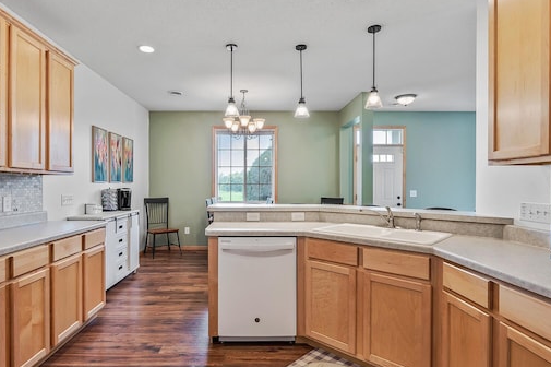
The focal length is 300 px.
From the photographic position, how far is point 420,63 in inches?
146

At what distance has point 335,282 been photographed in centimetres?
211

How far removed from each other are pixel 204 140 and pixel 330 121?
254 cm

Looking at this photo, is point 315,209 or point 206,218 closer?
point 315,209

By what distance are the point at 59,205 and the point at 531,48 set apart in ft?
12.9

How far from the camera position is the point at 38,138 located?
2.31m

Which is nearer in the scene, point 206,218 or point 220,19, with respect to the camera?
point 220,19

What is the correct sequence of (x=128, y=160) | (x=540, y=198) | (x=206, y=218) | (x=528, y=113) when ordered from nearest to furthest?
(x=528, y=113) < (x=540, y=198) < (x=128, y=160) < (x=206, y=218)

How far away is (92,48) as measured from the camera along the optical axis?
10.3 feet

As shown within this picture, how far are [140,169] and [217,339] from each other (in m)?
3.92

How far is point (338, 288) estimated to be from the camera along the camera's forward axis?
2096mm

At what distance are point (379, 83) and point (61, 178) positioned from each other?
418cm

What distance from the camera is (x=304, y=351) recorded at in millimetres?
2233

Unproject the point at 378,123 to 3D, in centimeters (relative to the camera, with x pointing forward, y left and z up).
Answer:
(613, -205, 119)

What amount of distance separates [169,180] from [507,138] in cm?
542

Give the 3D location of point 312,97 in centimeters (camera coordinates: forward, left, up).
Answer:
(513, -62, 144)

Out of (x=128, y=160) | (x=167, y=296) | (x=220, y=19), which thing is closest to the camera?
(x=220, y=19)

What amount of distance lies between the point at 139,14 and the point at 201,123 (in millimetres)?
3471

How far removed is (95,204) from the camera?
12.0ft

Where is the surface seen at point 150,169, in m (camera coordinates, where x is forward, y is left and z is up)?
(5.85, 2.49, 0.26)

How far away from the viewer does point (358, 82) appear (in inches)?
171

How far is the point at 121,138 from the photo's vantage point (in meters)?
4.59

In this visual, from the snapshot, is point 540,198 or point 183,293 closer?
point 540,198
